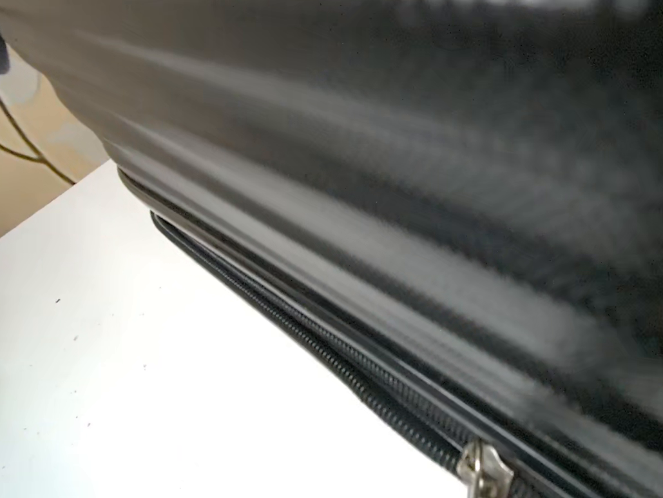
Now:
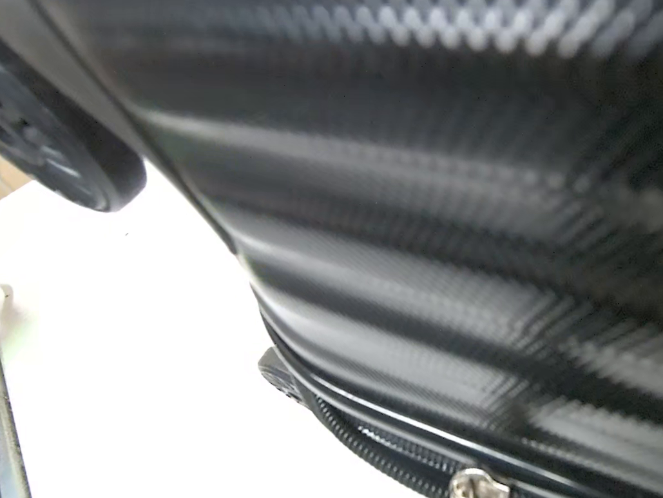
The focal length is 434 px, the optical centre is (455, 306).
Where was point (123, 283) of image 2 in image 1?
[50, 349]
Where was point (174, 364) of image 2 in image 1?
[94, 423]
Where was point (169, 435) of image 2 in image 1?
[85, 496]
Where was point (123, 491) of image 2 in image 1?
out of view
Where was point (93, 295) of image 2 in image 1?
[20, 364]
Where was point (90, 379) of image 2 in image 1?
[12, 450]
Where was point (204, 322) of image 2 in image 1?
[125, 377]
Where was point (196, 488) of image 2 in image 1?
out of view
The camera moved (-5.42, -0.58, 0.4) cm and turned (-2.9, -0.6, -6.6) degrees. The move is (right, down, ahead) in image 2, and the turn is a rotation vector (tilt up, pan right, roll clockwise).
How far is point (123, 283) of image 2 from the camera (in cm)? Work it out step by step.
Same point in image 1: (50, 349)
Lens distortion: small
Corrected for the turn = (50, 349) rotated by (2.9, 0.6, 6.6) degrees = (58, 281)
Parallax in x = 58 - 123 = -65 px
Pixels from centre = 58 - 455 = -397 px
Depth = (focal length · move right - pixels from centre · move ahead) / parallax = (434 · (-5.42) - (-397) · 0.4) / (-65) = (-2352.28 - (-158.8)) / (-65) = -2193.48 / (-65) = 33.7 cm
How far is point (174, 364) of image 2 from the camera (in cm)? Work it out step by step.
Same point in image 1: (94, 423)
Lens distortion: small, but non-square pixels can throw off triangulation
Depth by eye ≈ 28.2 cm
